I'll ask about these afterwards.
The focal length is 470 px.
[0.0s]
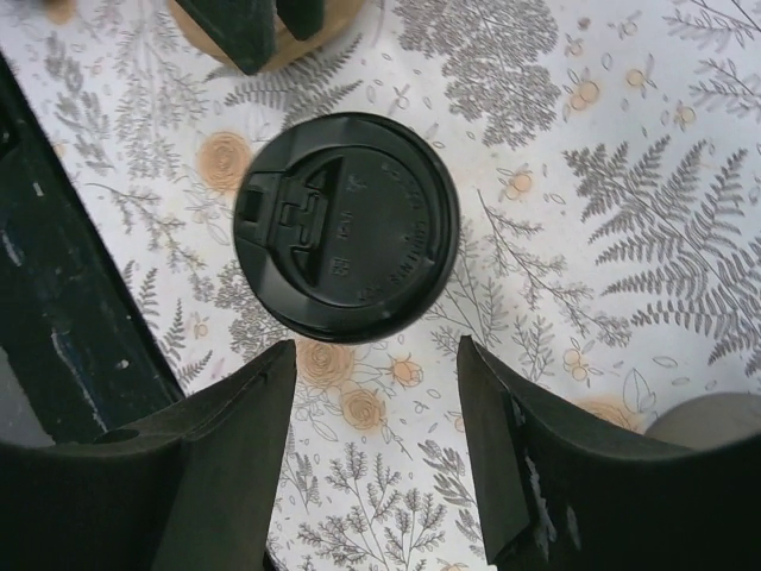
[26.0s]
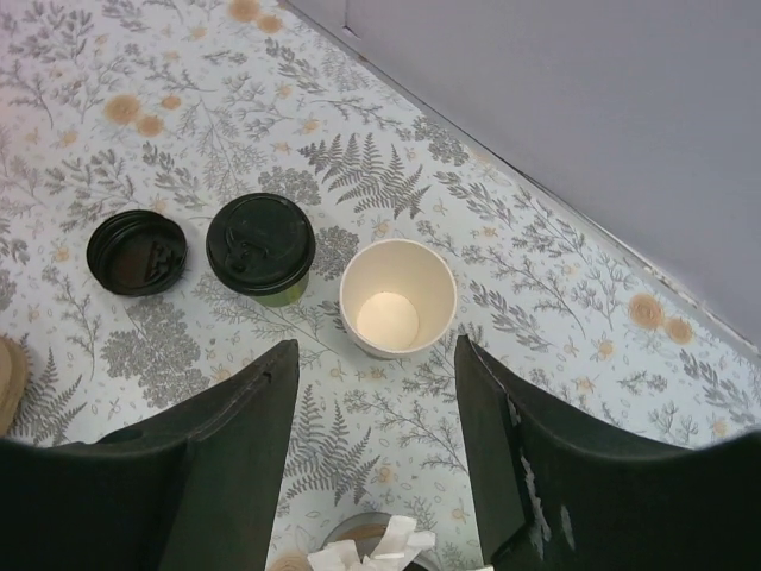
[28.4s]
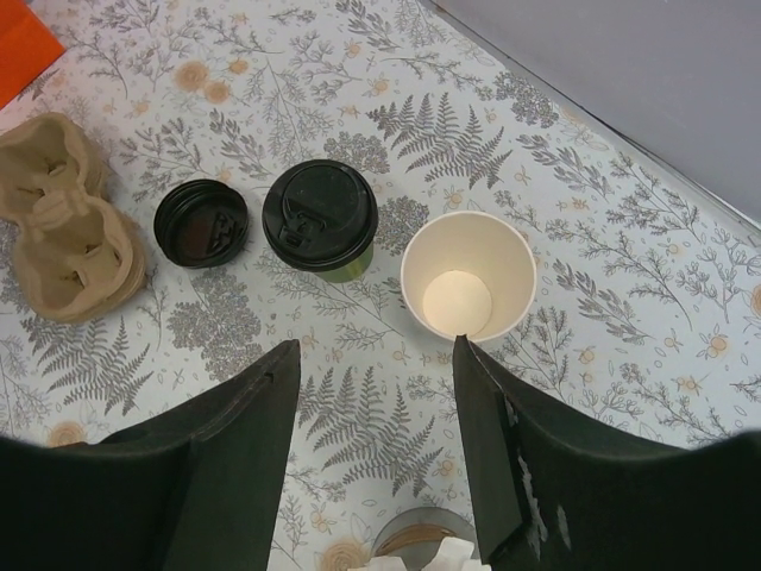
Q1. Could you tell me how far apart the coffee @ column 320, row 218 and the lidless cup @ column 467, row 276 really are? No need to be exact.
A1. 0.14 m

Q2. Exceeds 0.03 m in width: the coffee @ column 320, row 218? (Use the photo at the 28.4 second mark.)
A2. yes

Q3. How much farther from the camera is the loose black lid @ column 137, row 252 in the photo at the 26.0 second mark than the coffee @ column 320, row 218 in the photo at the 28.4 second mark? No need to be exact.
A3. 0.12 m

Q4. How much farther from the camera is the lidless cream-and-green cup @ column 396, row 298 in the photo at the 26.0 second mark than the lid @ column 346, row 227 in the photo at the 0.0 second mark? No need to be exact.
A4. 0.28 m

